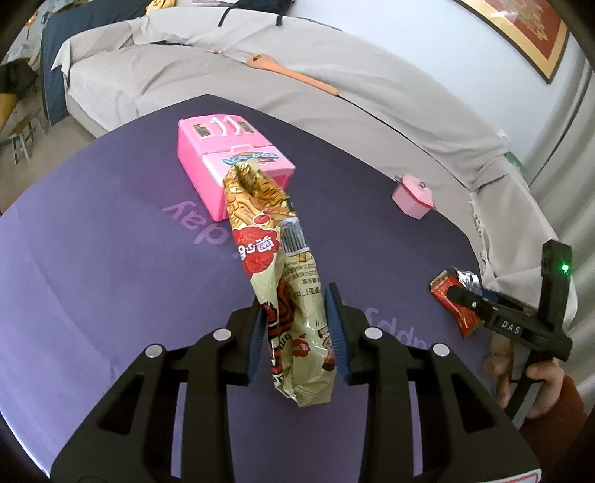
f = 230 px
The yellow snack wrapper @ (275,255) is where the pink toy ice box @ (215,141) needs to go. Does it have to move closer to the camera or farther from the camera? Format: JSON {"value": "closer"}
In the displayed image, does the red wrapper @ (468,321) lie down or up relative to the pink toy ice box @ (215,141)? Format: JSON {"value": "down"}
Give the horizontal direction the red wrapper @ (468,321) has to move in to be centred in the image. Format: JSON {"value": "left"}
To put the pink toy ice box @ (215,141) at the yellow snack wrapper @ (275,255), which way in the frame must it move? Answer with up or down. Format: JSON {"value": "down"}
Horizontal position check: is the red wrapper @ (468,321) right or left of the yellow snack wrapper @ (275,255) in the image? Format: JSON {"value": "right"}
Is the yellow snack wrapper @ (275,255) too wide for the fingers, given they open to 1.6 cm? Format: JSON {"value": true}
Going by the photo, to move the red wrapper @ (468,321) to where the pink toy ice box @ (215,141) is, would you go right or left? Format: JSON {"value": "left"}
